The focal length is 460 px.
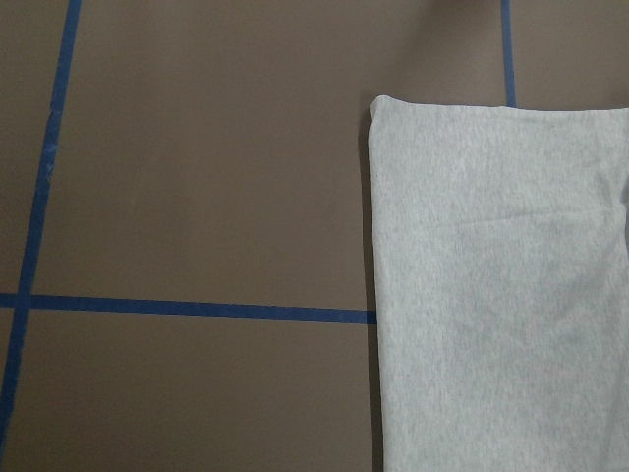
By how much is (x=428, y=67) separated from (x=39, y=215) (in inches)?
13.86

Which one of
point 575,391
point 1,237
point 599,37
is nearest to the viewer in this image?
point 1,237

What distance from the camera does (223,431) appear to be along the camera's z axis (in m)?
0.331

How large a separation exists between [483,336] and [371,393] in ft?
0.352

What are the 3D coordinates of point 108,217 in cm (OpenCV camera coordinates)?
(-15.6, -1.6, 34.6)

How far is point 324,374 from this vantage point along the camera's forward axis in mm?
352

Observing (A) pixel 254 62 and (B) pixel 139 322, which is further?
(A) pixel 254 62

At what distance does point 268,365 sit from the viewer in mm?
345

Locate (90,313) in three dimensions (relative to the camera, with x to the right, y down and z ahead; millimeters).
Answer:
(-162, 54, 331)

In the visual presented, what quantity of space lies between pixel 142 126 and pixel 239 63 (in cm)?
9.8

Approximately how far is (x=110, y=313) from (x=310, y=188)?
7.08 inches

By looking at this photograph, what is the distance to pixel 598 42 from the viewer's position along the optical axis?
18.49 inches

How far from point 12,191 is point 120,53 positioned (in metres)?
0.138

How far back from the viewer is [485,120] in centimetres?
42.3

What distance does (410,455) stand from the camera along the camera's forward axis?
34.8cm

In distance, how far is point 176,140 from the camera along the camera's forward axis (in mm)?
368

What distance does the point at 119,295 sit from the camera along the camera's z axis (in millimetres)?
336

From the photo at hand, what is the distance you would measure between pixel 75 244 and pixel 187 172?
0.098 meters

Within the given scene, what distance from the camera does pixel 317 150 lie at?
0.388 m

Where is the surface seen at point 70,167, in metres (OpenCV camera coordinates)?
(-0.187, -0.054, 0.348)

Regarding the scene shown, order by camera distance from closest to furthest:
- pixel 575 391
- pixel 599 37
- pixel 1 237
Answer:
pixel 1 237 < pixel 575 391 < pixel 599 37

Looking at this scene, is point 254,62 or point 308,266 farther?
point 254,62
